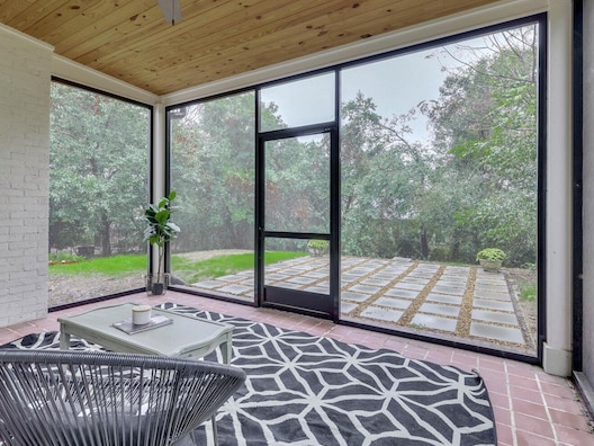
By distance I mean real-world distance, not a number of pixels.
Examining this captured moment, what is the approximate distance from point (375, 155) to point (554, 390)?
7.78ft

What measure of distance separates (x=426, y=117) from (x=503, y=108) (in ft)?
2.07

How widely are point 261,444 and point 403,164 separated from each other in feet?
9.02

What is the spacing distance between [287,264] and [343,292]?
2.34ft

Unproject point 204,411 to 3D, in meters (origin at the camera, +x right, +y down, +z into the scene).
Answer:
(-0.30, 0.61, 1.10)

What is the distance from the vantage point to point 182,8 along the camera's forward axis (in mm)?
2786

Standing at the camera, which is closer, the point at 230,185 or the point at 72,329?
the point at 72,329

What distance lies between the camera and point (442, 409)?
201 cm

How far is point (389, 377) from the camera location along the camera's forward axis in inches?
93.3

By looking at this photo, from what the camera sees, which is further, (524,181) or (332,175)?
(332,175)

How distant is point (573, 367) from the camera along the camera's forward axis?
247 cm

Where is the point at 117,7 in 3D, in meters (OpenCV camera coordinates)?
(-1.49, -1.78, 2.74)

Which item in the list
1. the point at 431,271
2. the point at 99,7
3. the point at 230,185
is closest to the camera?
the point at 99,7

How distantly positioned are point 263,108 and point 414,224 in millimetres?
2213

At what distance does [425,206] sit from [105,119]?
3955 mm

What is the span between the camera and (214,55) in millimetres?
3636

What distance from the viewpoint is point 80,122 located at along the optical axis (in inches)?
156

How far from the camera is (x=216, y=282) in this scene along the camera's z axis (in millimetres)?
4587

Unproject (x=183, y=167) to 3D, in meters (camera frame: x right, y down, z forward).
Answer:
(-1.61, -0.79, 4.77)

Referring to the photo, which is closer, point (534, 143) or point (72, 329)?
point (72, 329)

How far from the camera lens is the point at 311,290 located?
3.78 meters

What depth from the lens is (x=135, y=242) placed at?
459 centimetres

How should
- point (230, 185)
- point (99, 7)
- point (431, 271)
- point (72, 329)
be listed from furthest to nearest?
point (230, 185), point (431, 271), point (99, 7), point (72, 329)
